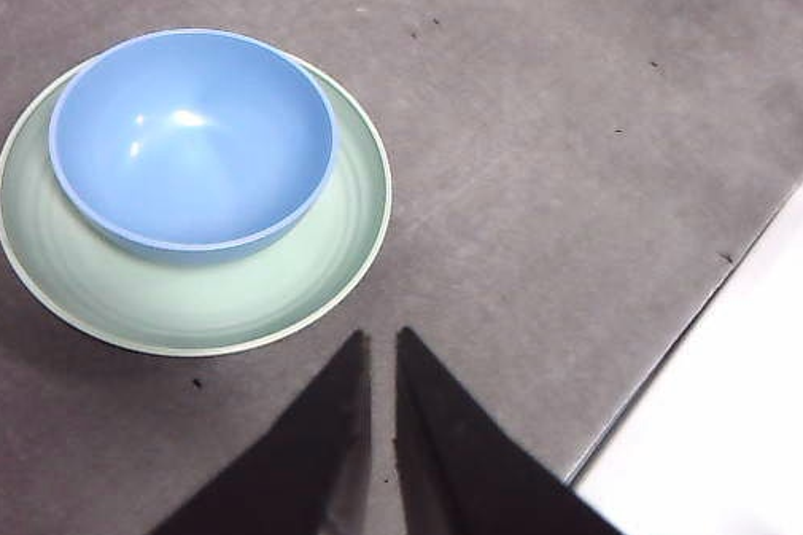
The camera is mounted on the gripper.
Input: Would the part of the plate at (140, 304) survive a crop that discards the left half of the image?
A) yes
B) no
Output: B
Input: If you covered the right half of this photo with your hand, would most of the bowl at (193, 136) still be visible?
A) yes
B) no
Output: A
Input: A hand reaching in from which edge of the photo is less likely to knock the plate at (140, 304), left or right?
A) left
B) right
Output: B
